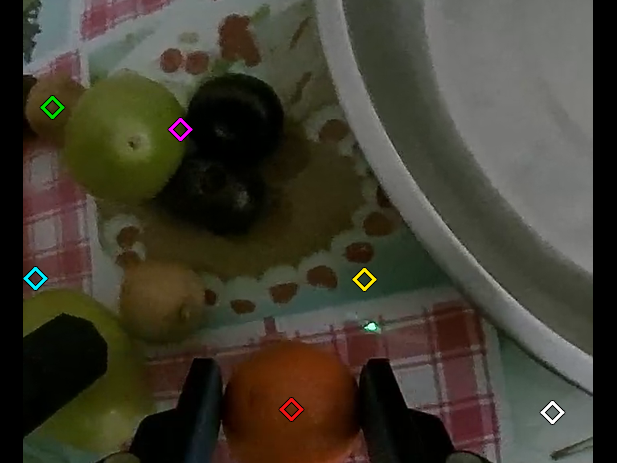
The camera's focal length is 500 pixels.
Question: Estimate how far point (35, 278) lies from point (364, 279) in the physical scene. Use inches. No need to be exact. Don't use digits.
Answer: five inches

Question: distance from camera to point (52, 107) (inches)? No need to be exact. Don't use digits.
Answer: six inches

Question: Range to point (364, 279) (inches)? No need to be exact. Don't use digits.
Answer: six inches

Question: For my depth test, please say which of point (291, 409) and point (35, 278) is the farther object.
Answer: point (35, 278)

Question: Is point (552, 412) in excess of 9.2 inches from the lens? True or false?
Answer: false

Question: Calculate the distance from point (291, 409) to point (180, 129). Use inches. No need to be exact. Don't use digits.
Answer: three inches

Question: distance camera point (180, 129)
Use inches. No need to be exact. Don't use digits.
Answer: five inches

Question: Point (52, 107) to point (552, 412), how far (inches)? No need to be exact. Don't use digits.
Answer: seven inches

